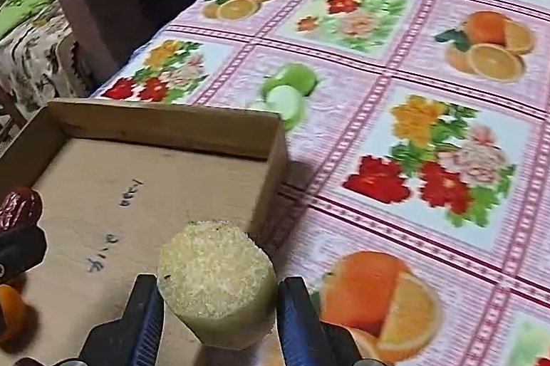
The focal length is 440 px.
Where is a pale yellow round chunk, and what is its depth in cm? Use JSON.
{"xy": [214, 278], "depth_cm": 11.1}
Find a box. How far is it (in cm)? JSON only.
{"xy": [120, 175], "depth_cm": 30.6}
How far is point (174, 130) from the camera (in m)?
0.295
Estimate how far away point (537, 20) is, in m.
0.276
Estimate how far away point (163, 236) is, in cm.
25.9
